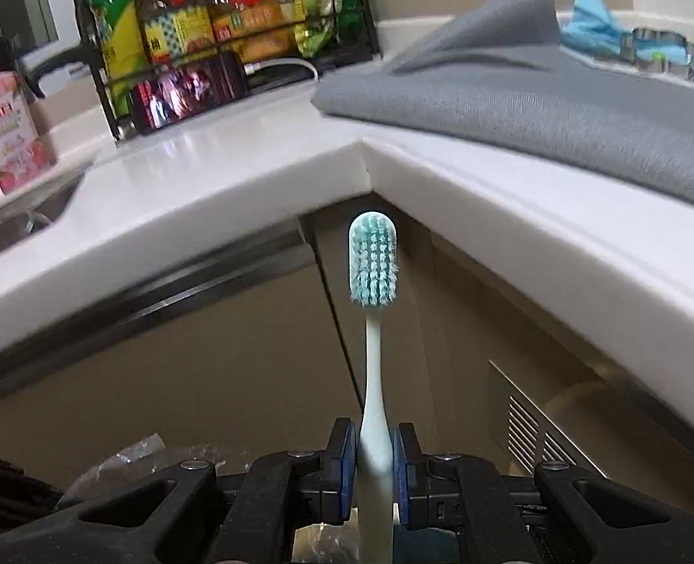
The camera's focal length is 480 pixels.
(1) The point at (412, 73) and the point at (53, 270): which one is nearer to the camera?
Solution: The point at (53, 270).
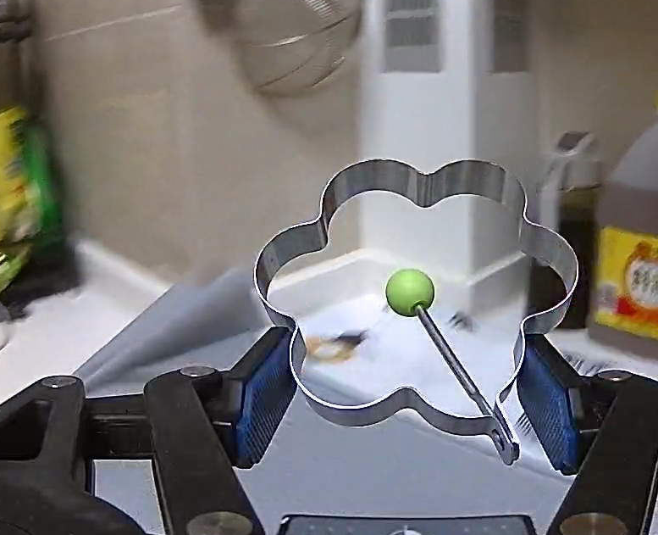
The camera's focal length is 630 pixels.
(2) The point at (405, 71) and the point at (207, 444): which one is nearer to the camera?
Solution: The point at (207, 444).
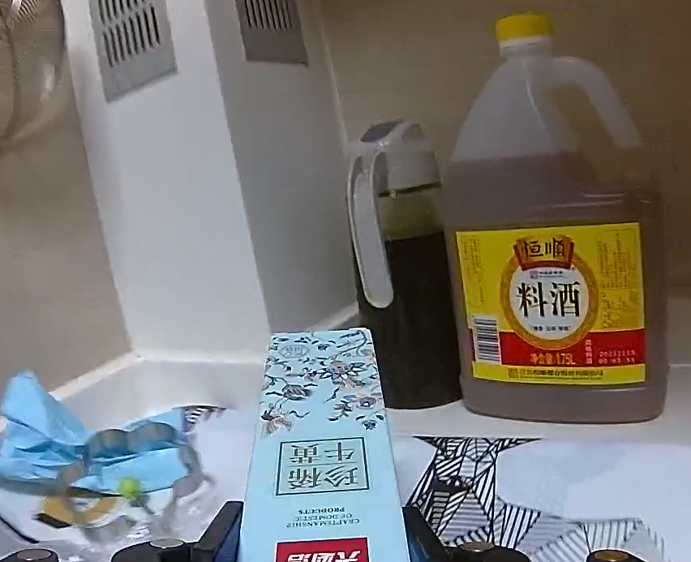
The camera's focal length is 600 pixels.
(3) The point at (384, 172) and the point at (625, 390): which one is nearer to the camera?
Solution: The point at (625, 390).
